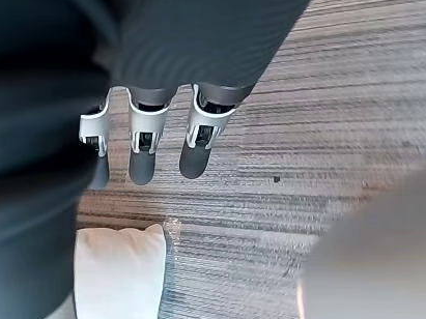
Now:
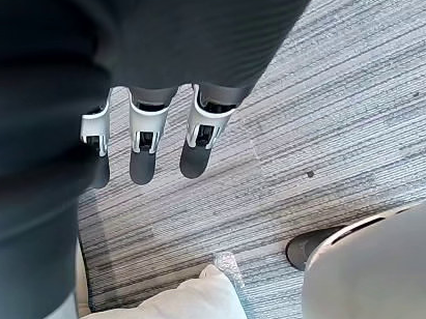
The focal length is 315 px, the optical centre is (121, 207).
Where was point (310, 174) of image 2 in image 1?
[276, 179]
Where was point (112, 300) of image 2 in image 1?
hidden
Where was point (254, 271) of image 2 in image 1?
[190, 244]
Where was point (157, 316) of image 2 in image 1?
[82, 242]
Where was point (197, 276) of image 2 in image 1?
[143, 229]
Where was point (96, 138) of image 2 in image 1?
on the gripper
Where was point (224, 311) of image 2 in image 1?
[146, 262]
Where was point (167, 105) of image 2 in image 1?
on the gripper
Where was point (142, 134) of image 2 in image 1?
on the gripper
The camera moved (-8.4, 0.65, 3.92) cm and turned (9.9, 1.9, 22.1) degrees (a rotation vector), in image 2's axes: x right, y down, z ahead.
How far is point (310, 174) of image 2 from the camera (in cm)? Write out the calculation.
In image 1: (276, 179)
Lens distortion: small
With the camera's turn undone = (276, 179) rotated by (-9.9, -1.9, -22.1) degrees = (250, 180)
Parallax in x = 250 - 310 = -60 px
Pixels from centre = 250 - 121 = 129 px
Depth = (focal length * move right - pixels from centre * move ahead) / parallax = (315 * (-8.4) - 129 * 3.92) / (-60) = (-2646 - 505.68) / (-60) = -3151.68 / (-60) = 52.5 cm
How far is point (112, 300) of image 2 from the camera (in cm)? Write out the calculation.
In image 1: hidden, so can't triangulate
Depth by eye: about 68.0 cm
